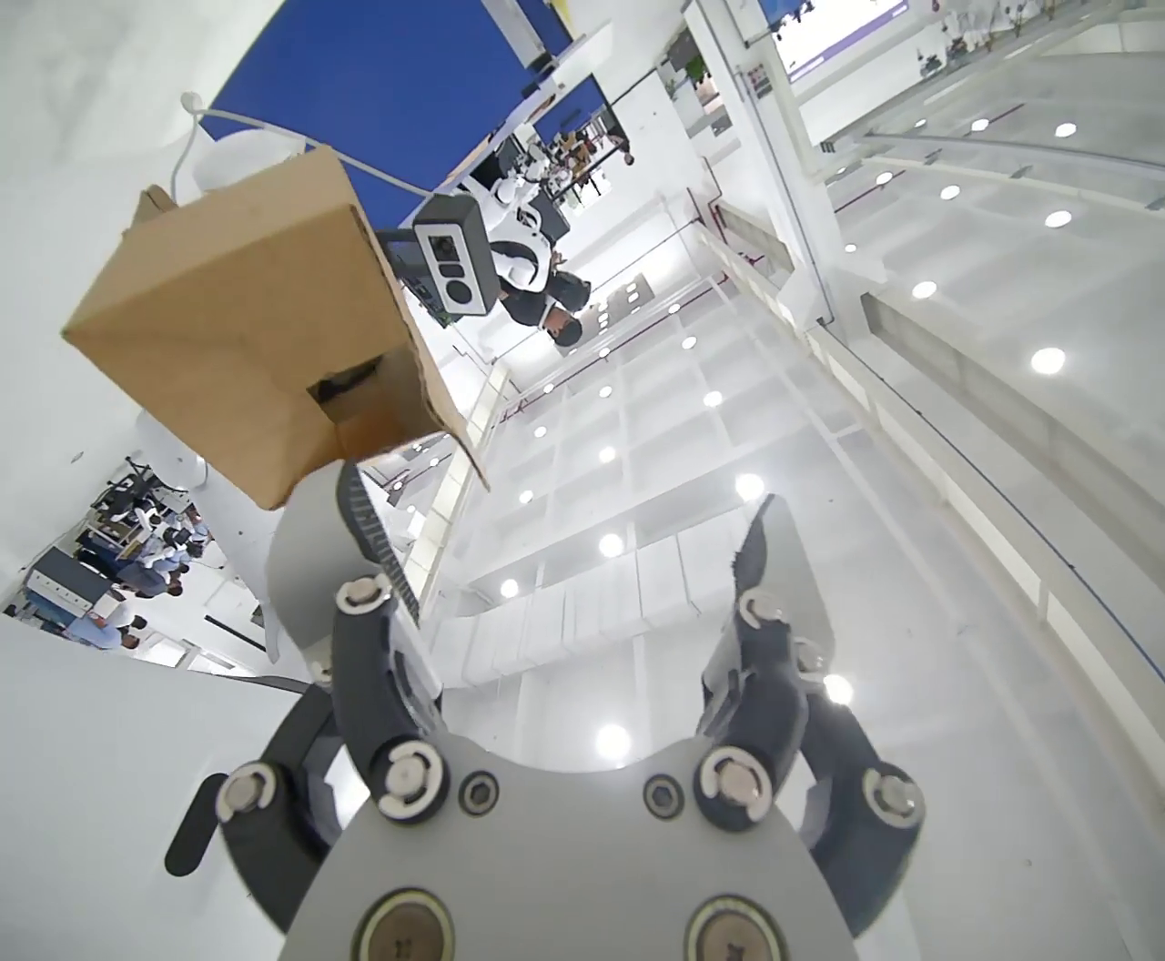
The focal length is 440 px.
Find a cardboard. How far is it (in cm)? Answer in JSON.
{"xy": [237, 298], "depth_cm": 11.3}
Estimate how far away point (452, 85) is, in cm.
78.0
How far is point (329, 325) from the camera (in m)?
0.13
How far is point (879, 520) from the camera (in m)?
5.21
